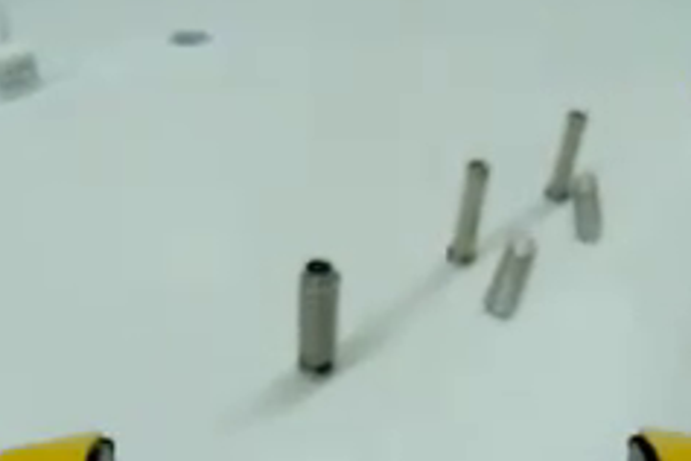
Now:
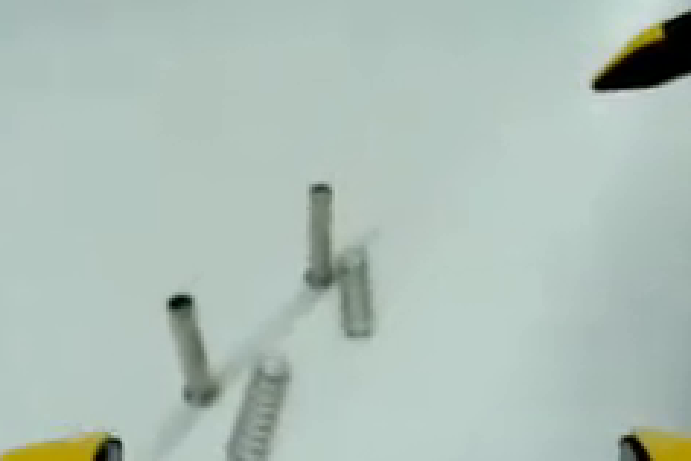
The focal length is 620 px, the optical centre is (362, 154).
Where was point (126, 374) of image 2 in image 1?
[389, 240]
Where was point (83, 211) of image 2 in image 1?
[343, 117]
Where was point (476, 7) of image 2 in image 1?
[673, 25]
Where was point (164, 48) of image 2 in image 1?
[402, 7]
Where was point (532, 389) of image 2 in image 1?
out of view
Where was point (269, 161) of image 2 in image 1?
[504, 109]
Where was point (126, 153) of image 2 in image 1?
[379, 81]
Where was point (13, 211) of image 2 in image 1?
[276, 107]
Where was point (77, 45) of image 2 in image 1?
out of view
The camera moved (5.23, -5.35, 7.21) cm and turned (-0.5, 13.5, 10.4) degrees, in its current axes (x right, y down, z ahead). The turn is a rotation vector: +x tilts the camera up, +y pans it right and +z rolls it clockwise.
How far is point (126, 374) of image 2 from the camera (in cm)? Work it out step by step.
In image 1: (389, 240)
Lens distortion: too large to triangulate
Depth ≈ 25.6 cm
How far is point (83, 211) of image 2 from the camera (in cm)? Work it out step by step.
In image 1: (343, 117)
Lens distortion: too large to triangulate
Depth ≈ 35.6 cm
